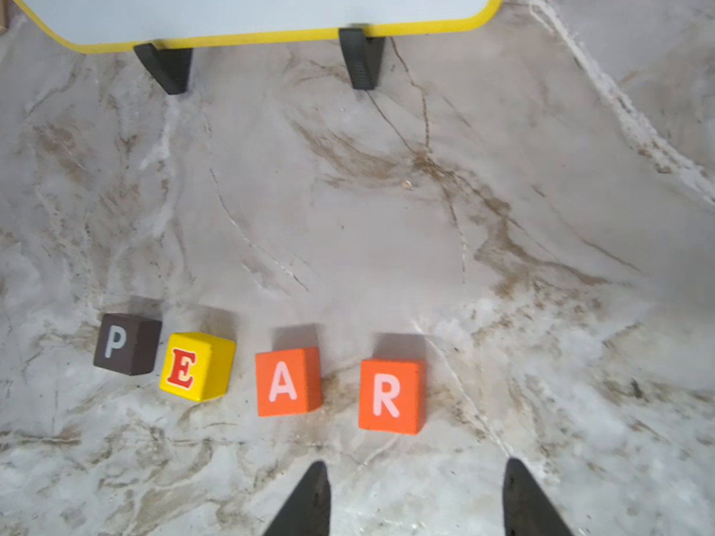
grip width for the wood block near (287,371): 0.032 metres
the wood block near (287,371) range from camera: 0.197 metres
